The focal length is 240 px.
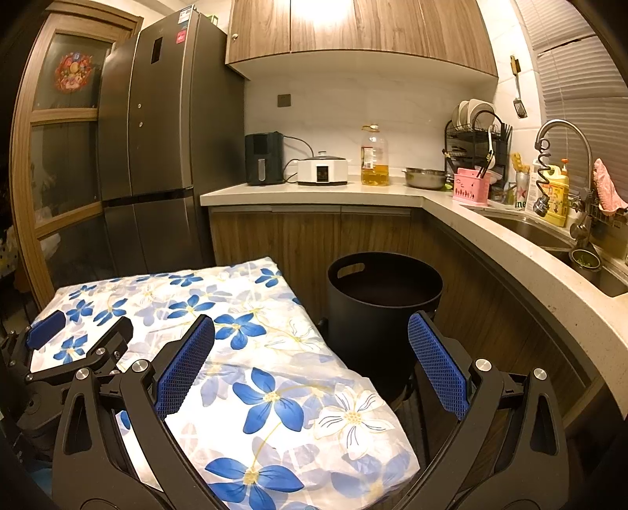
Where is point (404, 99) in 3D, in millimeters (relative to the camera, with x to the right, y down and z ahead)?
(575, -928, 1187)

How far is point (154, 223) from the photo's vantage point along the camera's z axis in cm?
94.5

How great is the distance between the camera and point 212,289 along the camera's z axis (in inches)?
20.57

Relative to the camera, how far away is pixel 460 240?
57.5 centimetres

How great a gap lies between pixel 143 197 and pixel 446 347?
121.5cm

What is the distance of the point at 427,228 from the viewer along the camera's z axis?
87.5 centimetres

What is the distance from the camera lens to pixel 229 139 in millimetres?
1207

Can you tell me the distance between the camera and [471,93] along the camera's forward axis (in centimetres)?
106.2

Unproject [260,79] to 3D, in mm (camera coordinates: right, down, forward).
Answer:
(-332, -1113, 1252)

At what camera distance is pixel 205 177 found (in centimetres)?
102.8

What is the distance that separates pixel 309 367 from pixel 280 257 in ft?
2.53

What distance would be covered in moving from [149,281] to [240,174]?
1.02 metres

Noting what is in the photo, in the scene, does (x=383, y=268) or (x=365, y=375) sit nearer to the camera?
(x=365, y=375)

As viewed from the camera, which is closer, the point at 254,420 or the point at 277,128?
the point at 254,420

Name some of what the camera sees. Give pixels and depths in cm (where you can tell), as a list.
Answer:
- dish rack (476,141): 94.3 cm
- L-shaped counter (314,192): 93.1 cm
- sink (550,235)

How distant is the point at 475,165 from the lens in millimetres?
944

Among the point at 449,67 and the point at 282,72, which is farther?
the point at 282,72

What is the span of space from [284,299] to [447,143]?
54.97 inches
